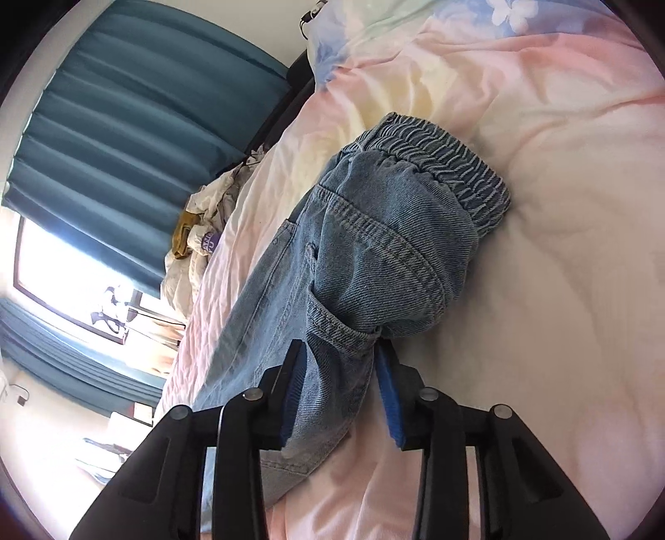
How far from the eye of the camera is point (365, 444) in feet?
0.474

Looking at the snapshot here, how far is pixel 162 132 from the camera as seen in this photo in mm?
1050

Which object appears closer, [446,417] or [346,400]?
[446,417]

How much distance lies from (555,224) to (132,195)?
5.749ft

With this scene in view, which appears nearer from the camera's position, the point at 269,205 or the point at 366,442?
the point at 366,442

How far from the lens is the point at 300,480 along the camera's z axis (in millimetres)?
160

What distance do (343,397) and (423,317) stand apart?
0.063m

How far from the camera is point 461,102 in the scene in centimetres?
17.6

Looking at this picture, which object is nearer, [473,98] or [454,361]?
[454,361]

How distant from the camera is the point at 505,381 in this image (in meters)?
0.107

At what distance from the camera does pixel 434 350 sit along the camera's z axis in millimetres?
149

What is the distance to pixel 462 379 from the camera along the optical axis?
0.127m

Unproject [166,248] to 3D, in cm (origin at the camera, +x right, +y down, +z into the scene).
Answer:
(-108.2, -19.4, 133.3)

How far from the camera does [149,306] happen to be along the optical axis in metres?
1.346

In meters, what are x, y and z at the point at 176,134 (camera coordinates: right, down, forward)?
(-0.961, -0.859, 1.104)

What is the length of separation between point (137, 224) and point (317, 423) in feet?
5.456

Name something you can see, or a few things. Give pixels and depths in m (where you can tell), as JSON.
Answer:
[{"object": "jeans", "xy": [374, 258], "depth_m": 0.116}, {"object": "bed", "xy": [561, 270]}]

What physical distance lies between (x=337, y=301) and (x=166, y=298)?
4.386 ft
